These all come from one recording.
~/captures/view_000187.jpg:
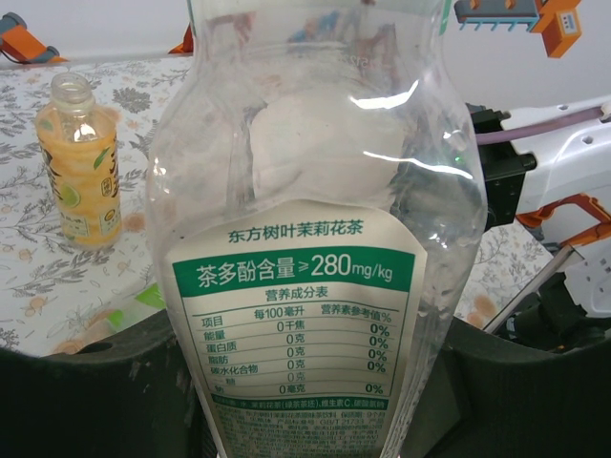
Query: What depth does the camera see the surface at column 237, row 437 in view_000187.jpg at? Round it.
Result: 3 in
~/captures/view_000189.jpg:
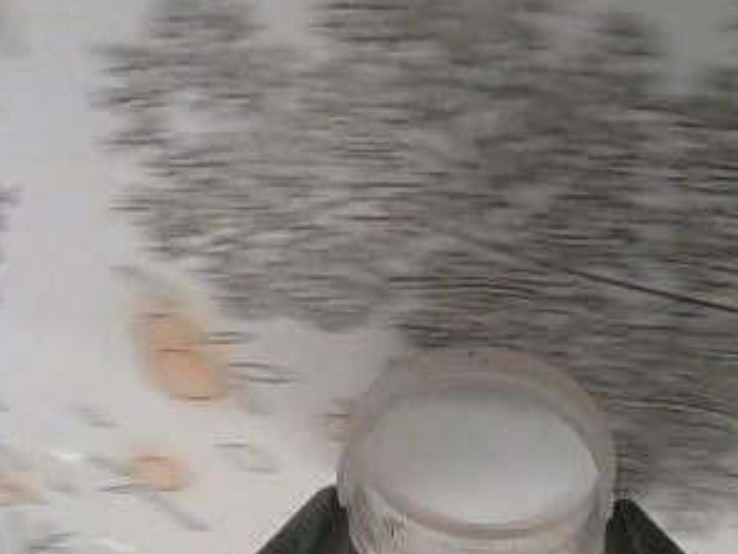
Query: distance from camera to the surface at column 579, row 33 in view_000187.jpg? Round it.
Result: 25 in
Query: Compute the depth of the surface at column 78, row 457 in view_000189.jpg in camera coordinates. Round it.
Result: 7 in
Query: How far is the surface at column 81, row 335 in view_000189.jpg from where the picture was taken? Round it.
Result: 6 in
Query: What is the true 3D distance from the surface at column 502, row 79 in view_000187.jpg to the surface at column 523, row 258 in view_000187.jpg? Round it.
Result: 15 in
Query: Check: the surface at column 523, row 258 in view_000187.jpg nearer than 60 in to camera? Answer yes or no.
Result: yes
